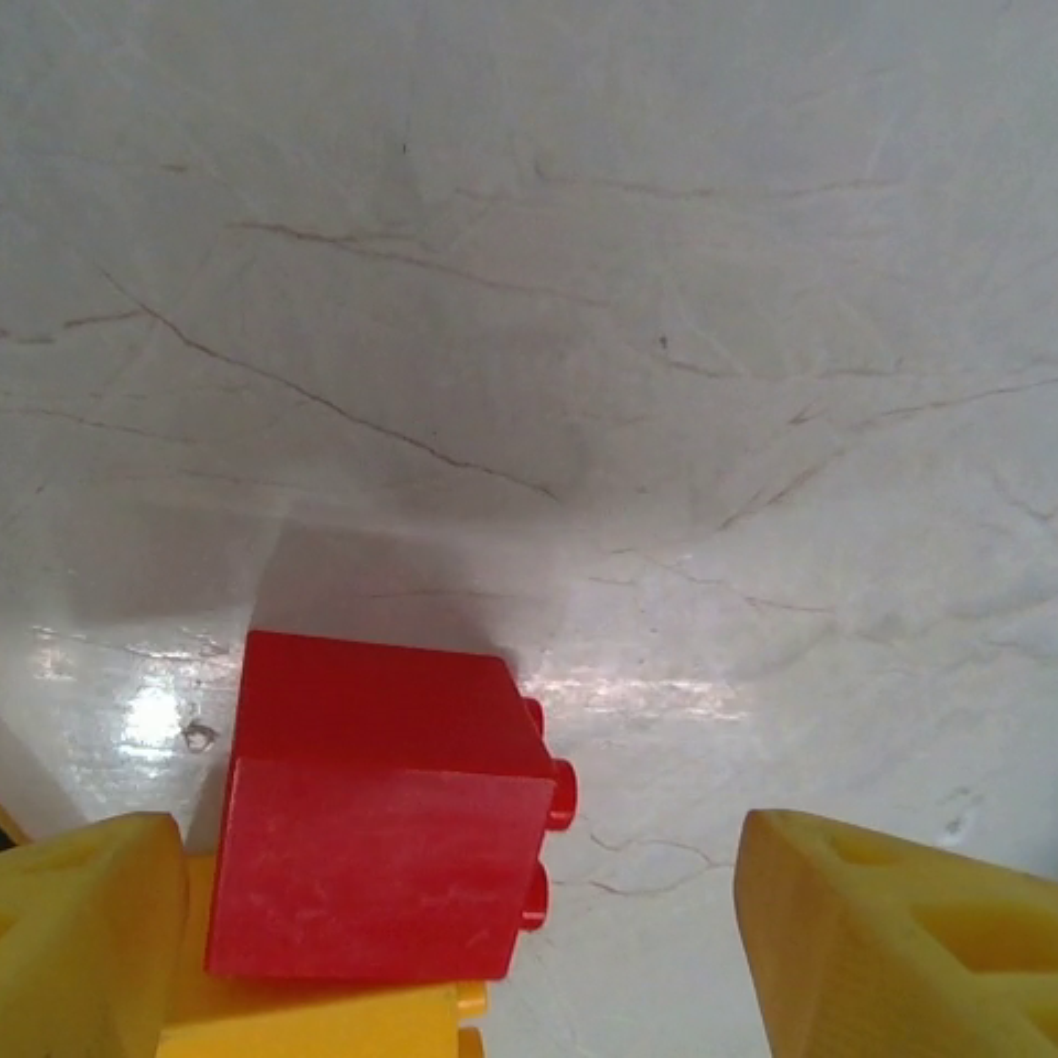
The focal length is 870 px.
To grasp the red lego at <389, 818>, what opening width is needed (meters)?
~0.038m

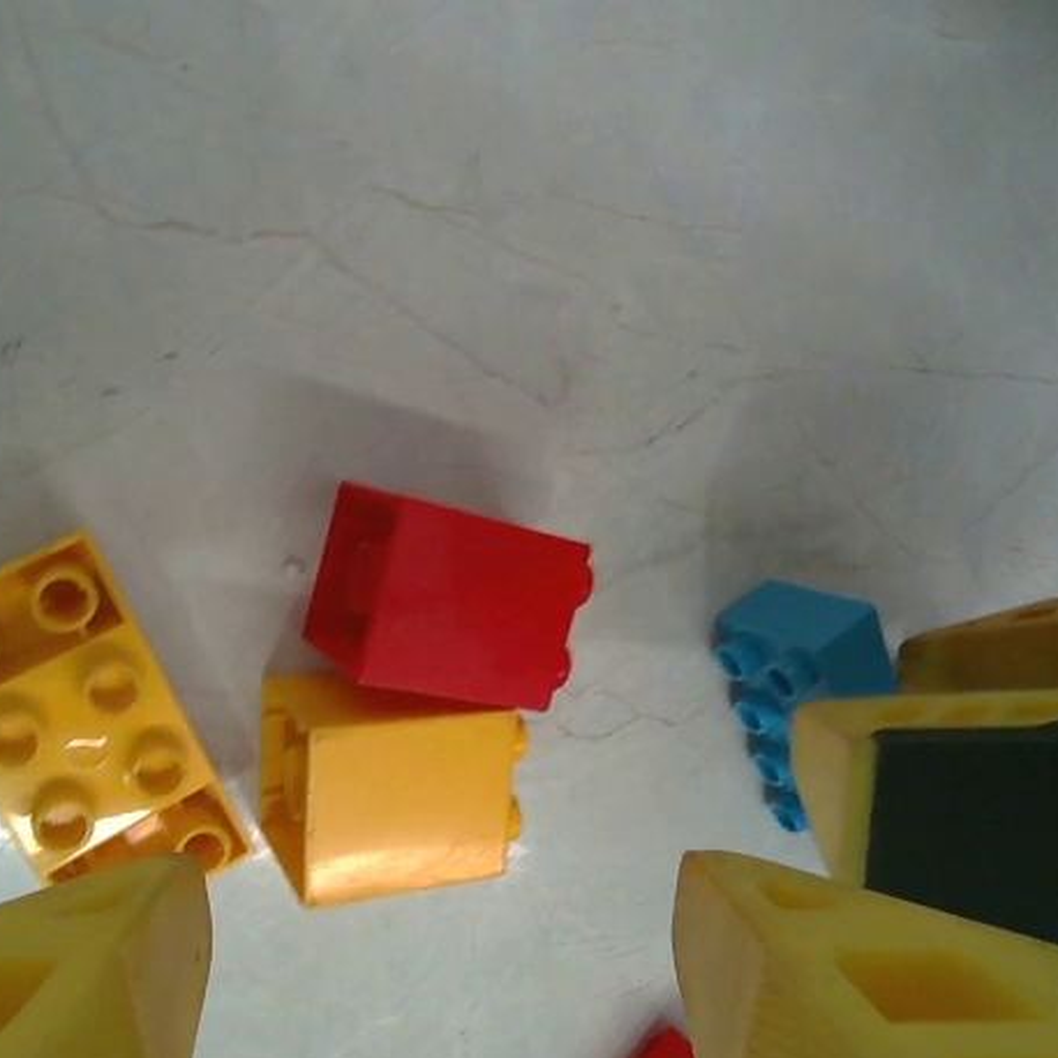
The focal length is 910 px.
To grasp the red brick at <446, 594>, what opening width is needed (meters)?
~0.031m

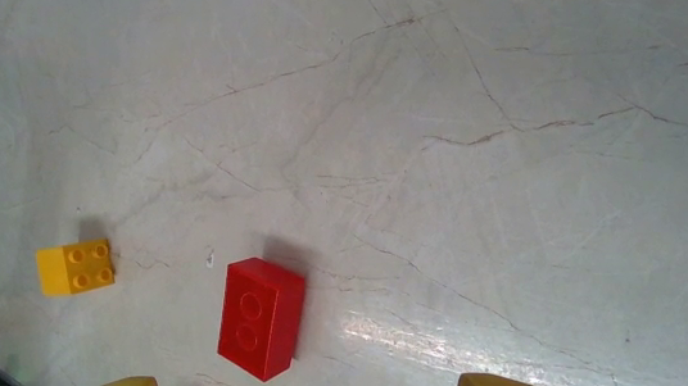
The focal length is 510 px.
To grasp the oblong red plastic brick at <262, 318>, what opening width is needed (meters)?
~0.037m

